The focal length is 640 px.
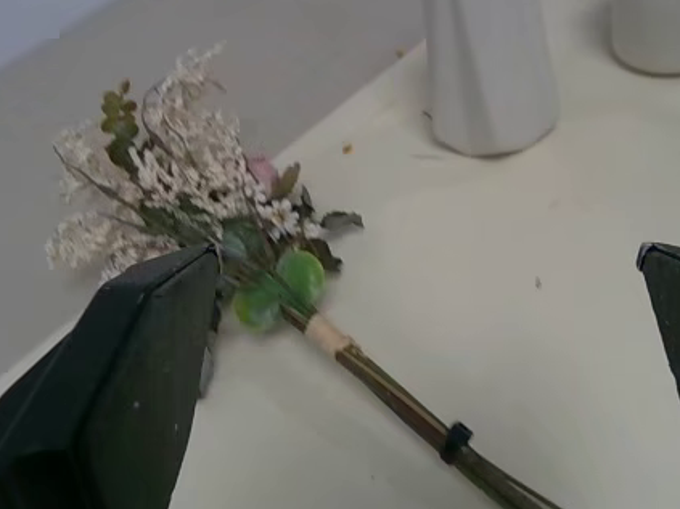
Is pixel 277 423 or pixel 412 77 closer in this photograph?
pixel 277 423

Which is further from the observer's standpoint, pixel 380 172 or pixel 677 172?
pixel 380 172

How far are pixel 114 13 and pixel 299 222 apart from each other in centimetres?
47.4

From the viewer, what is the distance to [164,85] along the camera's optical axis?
35.5cm

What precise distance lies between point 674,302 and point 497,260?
0.743 feet

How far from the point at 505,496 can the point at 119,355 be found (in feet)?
0.668

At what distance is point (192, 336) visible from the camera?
94mm

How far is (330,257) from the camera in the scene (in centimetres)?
34.0

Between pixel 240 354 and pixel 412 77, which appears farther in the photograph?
pixel 412 77

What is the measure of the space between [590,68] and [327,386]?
0.265 metres

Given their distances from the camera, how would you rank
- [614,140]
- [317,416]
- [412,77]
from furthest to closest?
[412,77], [614,140], [317,416]

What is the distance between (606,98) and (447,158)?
10.4cm

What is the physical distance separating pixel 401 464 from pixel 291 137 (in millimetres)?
248

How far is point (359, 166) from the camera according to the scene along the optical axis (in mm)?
396

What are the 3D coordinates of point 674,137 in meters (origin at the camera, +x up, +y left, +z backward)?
(0.064, -0.184, -0.336)

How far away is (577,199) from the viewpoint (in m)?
0.327

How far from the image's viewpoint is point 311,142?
1.402 feet

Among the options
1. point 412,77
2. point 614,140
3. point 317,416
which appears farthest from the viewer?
point 412,77

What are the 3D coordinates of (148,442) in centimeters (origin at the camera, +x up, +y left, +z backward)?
(-2.2, 2.2, -7.7)

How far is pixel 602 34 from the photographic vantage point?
0.413 m

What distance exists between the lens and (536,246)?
1.035 feet

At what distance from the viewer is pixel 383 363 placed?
29.8 cm

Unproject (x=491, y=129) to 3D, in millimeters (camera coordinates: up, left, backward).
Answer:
(70, -85, -349)
